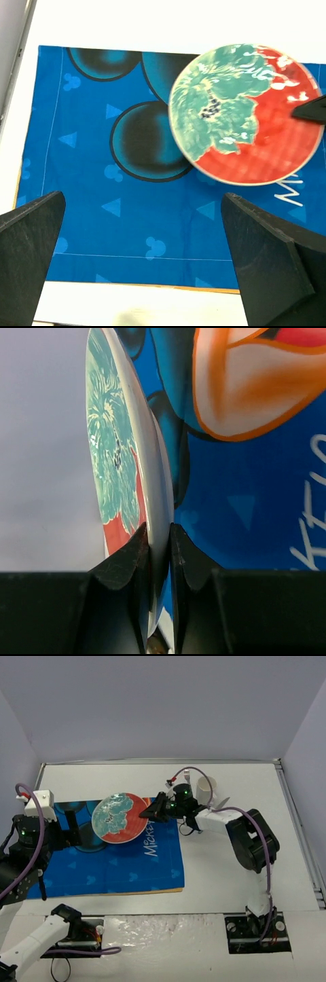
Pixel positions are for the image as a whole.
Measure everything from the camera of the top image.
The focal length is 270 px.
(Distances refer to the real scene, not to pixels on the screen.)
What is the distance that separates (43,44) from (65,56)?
2.11 inches

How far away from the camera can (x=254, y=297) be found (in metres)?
0.103

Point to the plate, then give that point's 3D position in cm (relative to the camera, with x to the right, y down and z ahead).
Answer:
[237,115], at (11.0, -7.1, 39.9)

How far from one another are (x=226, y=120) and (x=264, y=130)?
5.7cm

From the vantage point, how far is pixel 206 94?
404mm

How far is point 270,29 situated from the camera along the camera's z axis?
0.545 m

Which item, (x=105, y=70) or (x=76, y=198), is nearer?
(x=76, y=198)

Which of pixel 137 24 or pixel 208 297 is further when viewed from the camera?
pixel 137 24

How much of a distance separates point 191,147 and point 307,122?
0.168m

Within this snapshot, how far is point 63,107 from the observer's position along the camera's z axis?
47.2cm

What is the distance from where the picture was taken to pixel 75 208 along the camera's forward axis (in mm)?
430

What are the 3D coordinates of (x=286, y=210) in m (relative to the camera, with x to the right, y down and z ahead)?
(0.207, 0.081, 0.450)

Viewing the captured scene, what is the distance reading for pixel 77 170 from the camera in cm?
44.4

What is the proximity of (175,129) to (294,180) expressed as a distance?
241mm

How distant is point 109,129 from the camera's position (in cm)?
46.7

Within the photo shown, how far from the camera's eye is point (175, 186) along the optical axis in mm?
448

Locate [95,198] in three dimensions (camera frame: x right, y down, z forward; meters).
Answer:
(-0.112, 0.058, 0.435)

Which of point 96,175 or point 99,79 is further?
point 99,79
